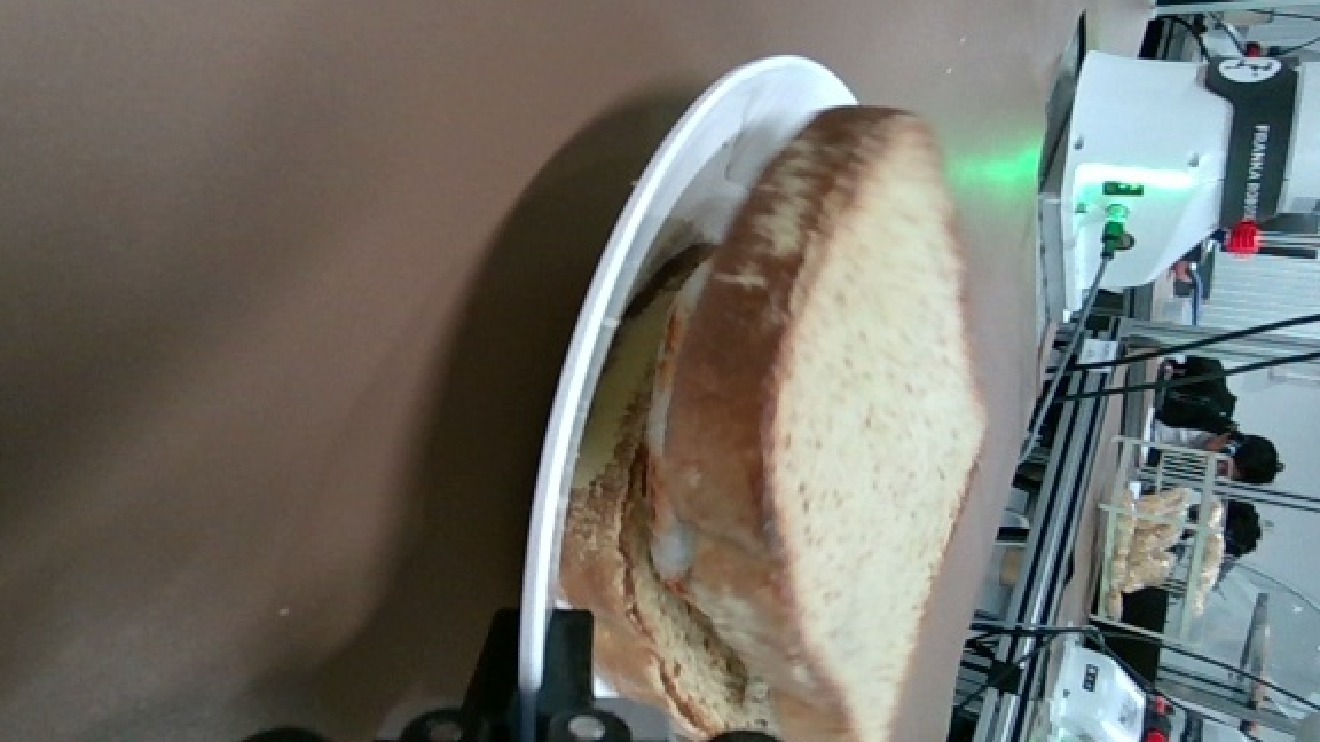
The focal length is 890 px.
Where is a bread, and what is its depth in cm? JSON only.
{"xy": [819, 408], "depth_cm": 15.5}
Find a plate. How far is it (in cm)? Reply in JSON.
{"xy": [706, 166], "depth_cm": 19.5}
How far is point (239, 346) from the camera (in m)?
0.130
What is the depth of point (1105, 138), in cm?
65.7
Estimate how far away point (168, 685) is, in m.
0.127
